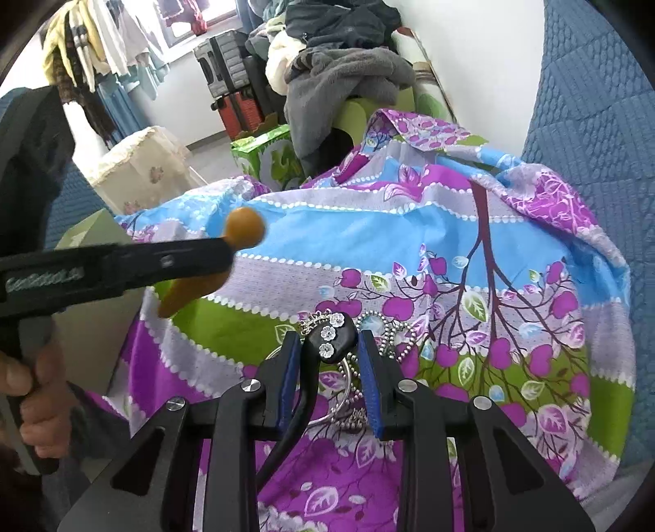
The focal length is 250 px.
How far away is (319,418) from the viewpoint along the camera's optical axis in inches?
5.63

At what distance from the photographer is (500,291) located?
0.171 m

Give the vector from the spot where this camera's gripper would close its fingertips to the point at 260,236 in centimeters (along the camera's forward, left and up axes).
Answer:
(1.6, 3.9, 5.8)

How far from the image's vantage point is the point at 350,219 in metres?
0.246

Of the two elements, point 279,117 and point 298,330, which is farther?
point 279,117

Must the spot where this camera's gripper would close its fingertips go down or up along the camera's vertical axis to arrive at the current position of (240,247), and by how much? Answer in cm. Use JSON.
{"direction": "up", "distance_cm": 5.2}

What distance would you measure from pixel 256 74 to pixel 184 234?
122.6 centimetres

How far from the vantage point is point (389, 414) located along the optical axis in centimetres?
6.7

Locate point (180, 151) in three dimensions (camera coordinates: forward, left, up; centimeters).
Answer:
(65.1, 47.3, 39.9)

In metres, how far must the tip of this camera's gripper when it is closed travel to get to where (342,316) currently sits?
0.018

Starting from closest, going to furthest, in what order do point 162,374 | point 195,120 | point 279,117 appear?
point 162,374 → point 279,117 → point 195,120

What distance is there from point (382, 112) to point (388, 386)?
0.519 metres

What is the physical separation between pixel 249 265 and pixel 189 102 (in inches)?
89.66

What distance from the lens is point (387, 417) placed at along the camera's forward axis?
0.217 ft

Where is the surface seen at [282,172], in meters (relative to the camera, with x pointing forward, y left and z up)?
(0.706, 0.128, 0.305)

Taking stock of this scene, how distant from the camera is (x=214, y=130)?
1.858 meters

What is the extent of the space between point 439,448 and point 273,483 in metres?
0.131

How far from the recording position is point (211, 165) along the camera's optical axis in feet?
5.038

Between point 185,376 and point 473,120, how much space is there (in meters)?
0.668

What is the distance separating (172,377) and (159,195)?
2.122ft

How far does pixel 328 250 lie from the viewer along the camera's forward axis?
0.229 meters

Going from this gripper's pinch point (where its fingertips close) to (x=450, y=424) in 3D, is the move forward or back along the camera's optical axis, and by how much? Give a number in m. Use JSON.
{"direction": "back", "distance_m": 0.069}

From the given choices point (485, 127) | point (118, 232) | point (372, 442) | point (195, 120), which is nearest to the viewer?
point (372, 442)

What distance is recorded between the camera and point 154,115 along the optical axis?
157.9cm

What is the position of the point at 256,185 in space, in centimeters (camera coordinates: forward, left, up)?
(34.6, 10.2, 12.9)

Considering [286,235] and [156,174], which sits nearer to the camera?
[286,235]

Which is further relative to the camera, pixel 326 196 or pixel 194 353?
pixel 326 196
